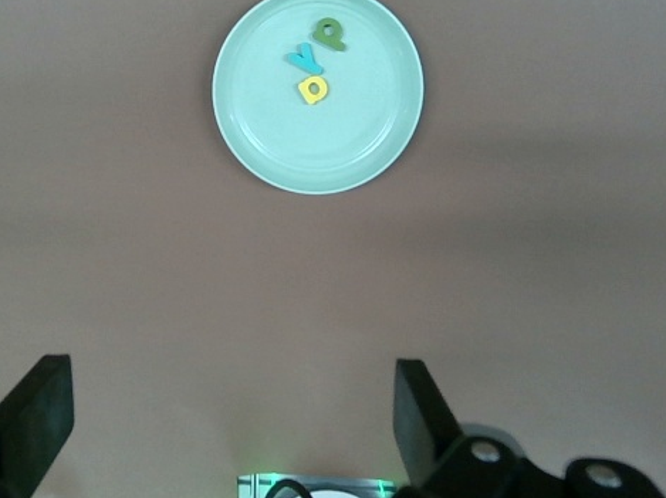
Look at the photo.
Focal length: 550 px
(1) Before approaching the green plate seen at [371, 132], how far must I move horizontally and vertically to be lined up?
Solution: 4.4 inches right, 2.1 inches up
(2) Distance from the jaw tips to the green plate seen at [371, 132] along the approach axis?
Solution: 15.5 inches
